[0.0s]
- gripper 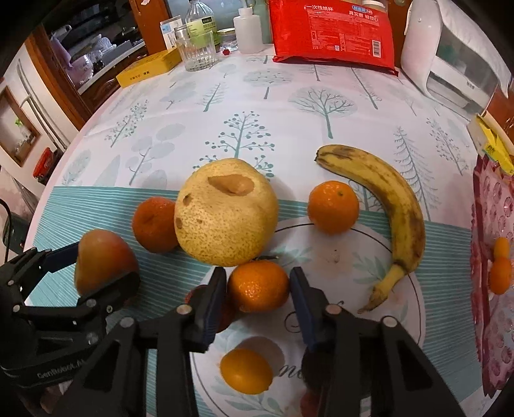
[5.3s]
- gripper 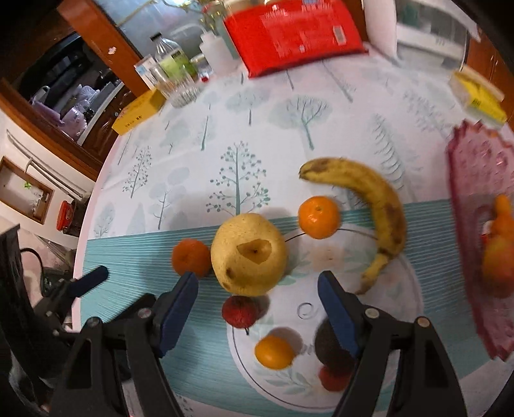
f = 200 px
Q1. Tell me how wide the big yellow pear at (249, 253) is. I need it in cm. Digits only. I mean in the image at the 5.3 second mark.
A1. 6.3

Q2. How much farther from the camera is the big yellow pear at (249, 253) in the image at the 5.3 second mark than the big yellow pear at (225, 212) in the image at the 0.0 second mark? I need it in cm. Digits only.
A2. 5.9

